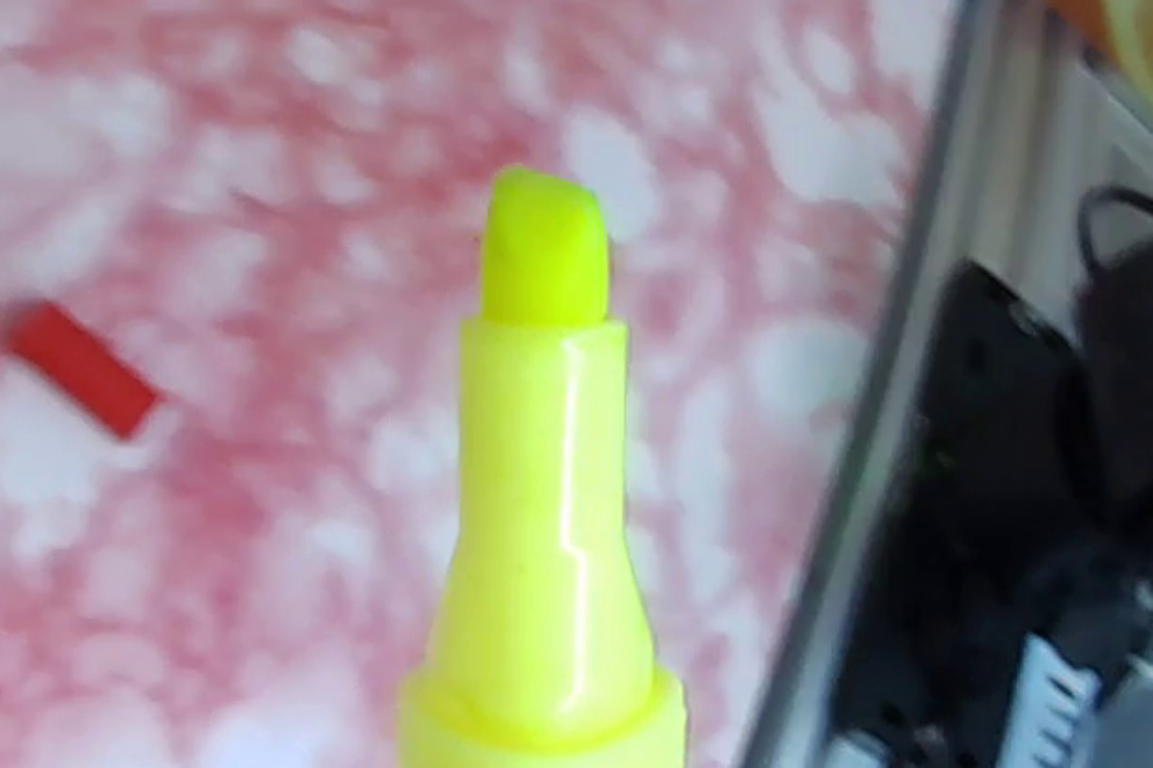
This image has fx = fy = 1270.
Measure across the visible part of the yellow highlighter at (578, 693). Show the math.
True span ≈ 1.4 cm
Edges: (404, 693), (681, 693)
Apparent span = 681 - 404 = 277 px
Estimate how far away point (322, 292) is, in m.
0.336
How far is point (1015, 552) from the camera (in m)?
0.378
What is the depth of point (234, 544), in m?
0.295
